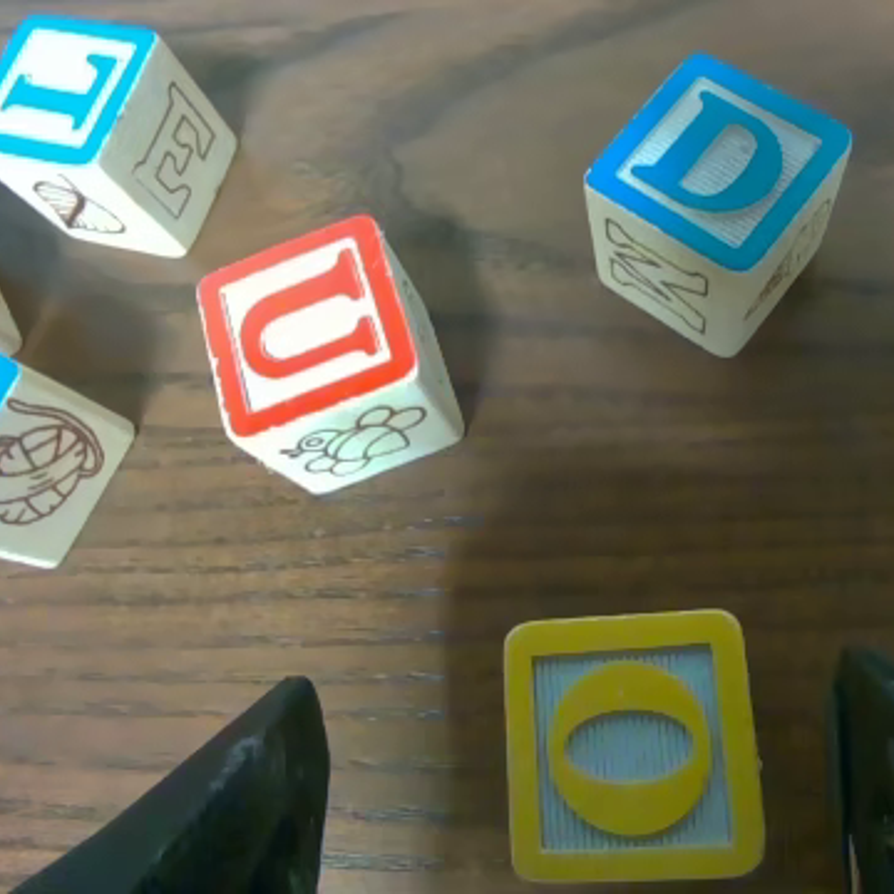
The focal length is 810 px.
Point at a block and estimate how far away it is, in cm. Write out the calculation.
Position in the image: (721, 170)
Endpoints: (641, 306), (778, 92)
Size in pixels = √((778 − 641)² + (306 − 92)²) = 254 px
Actual size ≈ 3.9 cm
Distance from the camera = focal length × actual size / size in pixels = 810 × 3.9 / 254 = 12.4 cm
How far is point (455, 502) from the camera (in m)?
0.140
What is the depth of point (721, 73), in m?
0.125
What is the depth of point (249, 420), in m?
0.117
